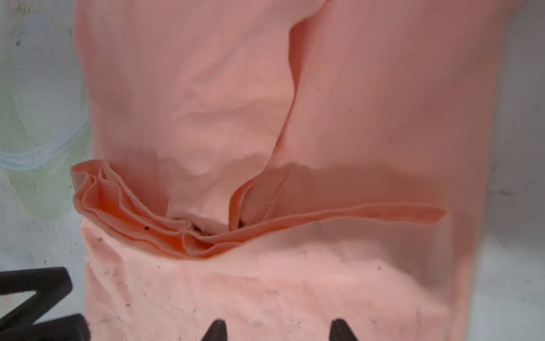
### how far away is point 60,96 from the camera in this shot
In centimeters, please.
26.3

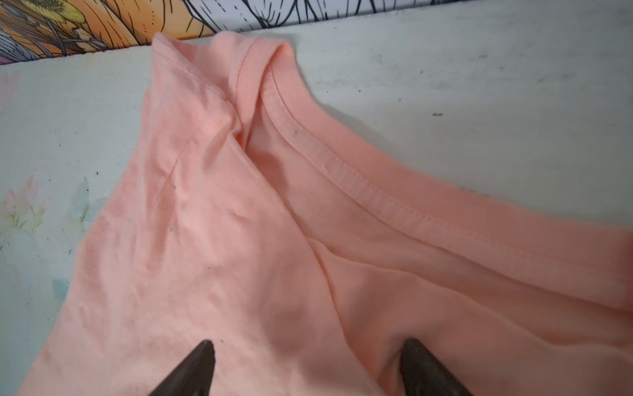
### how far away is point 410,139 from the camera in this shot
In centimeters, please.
11.4

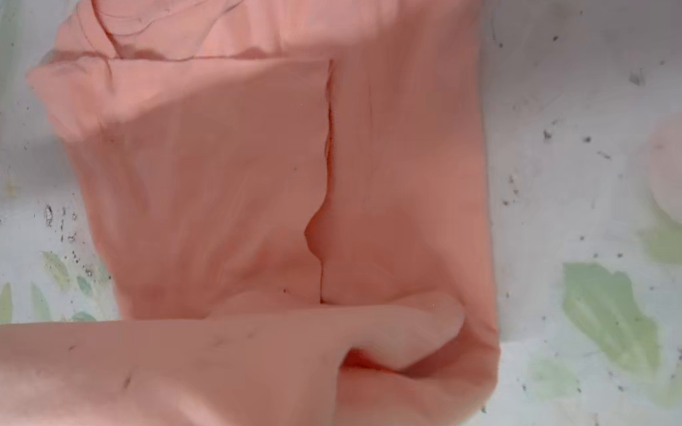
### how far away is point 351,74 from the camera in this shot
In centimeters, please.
24.0

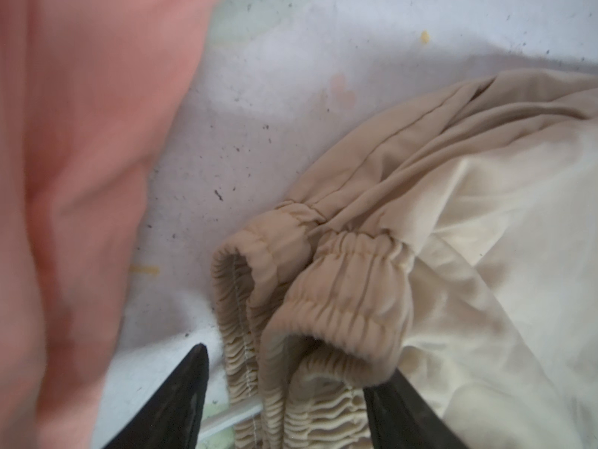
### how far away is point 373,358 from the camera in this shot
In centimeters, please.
6.5

